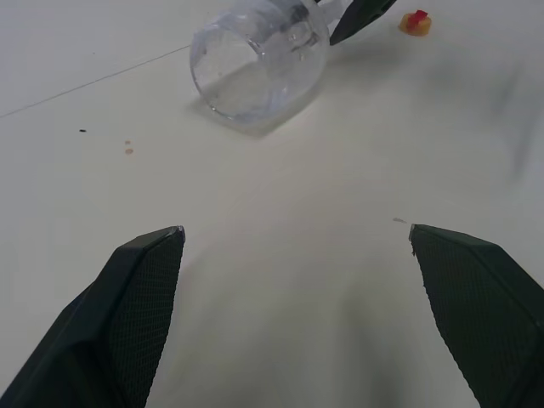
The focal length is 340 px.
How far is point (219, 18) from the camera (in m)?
0.212
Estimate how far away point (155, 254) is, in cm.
7.9
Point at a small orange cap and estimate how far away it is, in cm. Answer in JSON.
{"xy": [415, 22], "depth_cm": 31.6}
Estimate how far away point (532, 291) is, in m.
0.063
